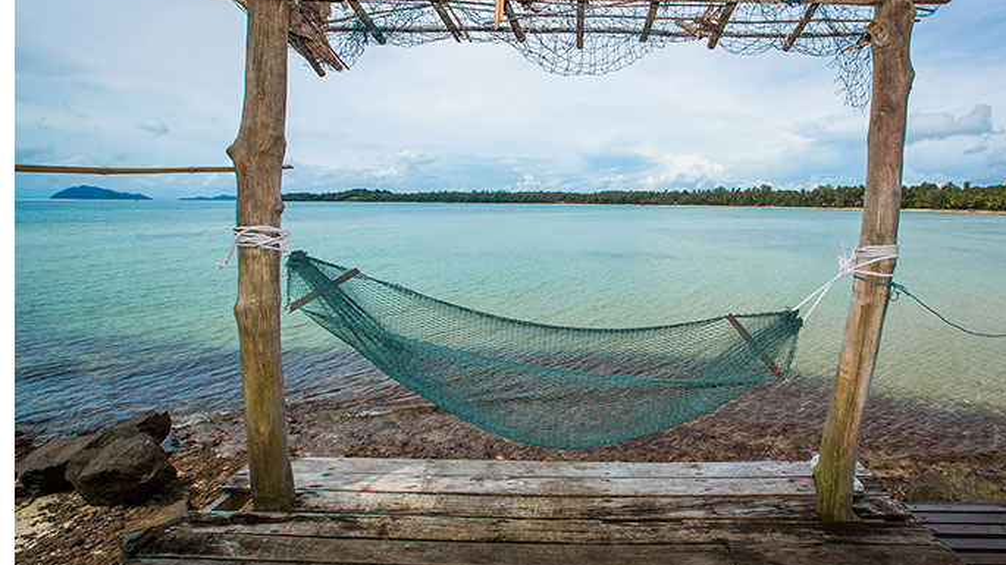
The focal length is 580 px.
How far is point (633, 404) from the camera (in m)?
2.61
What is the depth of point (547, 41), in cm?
274.8
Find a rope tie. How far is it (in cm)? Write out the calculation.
Pixel: (852, 269)
Opposite edges: (795, 308), (896, 245)
Apparent span = sqrt((896 - 795)^2 + (308 - 245)^2) = 119 px
Real span: about 46.4 cm
Depth = focal length * real span / apparent span = 580 * 46.4 / 119 = 226.2 cm
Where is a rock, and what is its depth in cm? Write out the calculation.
Pixel: (119, 470)
Opposite edges: (66, 477), (169, 463)
Apparent span = sqrt((169 - 66)^2 + (477 - 463)^2) = 104 px
Real span: about 55.0 cm
Depth = focal length * real span / apparent span = 580 * 55.0 / 104 = 306.7 cm
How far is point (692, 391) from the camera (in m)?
2.59
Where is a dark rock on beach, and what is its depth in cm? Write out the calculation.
Pixel: (105, 461)
Opposite edges: (18, 477), (162, 451)
Apparent span = sqrt((162 - 18)^2 + (477 - 451)^2) = 146 px
Real span: about 79.5 cm
Depth = focal length * real span / apparent span = 580 * 79.5 / 146 = 315.8 cm
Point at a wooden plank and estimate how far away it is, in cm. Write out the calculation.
Pixel: (551, 527)
Opposite edges: (187, 521), (933, 539)
Apparent span = sqrt((933 - 187)^2 + (539 - 521)^2) = 746 px
Real span: about 279.0 cm
Depth = focal length * real span / apparent span = 580 * 279.0 / 746 = 216.9 cm
